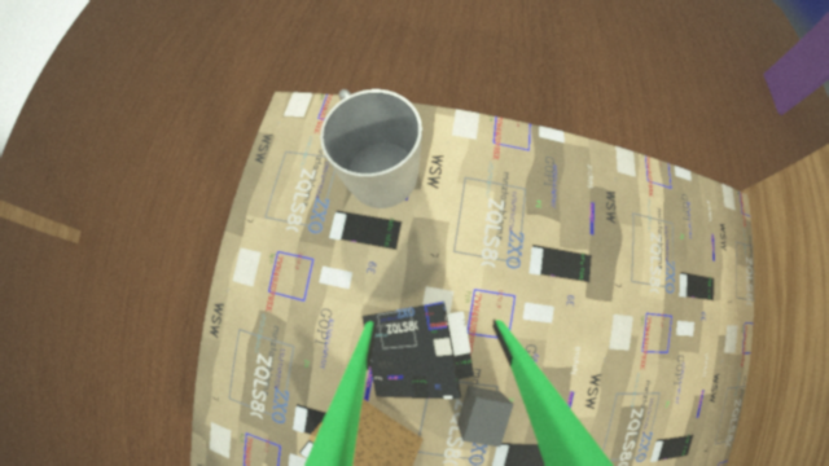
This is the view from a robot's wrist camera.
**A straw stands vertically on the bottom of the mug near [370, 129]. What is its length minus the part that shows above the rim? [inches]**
4

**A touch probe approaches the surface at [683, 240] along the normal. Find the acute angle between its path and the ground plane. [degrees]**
90

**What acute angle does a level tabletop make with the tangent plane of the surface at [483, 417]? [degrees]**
0

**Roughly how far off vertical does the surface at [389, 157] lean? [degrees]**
90

